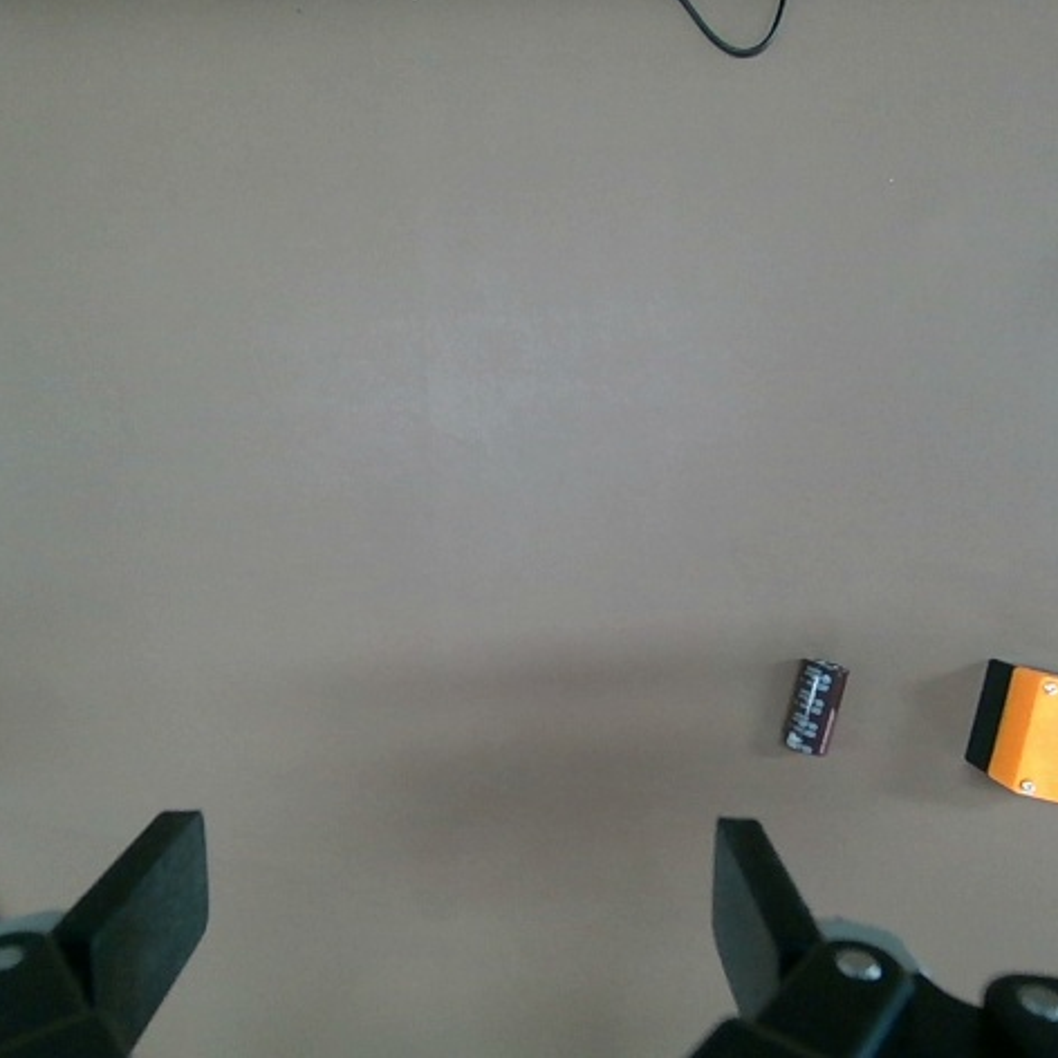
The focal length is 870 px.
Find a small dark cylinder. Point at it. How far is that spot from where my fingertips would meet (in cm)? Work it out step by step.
Where the fingertips would meet: pixel (468, 839), depth ≈ 16.4 cm
Small dark cylinder: pixel (817, 707), depth ≈ 58.4 cm
Forward = object depth - fingertip depth = 58.4 - 16.4 = 42.0 cm
Right of the fingertips ≈ 20.7 cm
Down from the fingertips ≈ 6.4 cm
Straight-line distance = √(forward² + right² + down²) = √(42.0² + 20.7² + 6.4²) = 47.3 cm
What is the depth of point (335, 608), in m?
0.609
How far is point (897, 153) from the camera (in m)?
0.592
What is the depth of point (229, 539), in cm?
60.7
